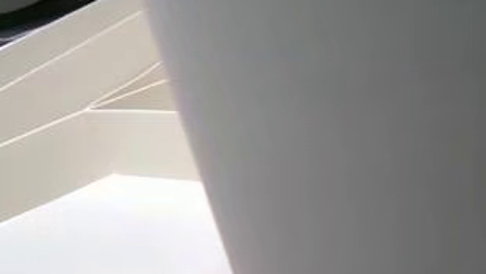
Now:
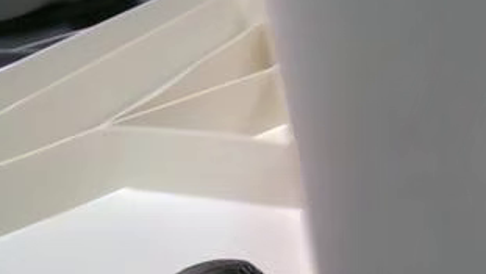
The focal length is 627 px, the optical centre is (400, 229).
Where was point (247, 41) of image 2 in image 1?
hidden
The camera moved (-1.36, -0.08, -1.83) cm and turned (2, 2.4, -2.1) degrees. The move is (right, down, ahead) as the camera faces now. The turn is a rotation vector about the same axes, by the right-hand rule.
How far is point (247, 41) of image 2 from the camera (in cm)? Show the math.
Same point in image 1: hidden, so can't triangulate
Depth ~ 44.3 cm
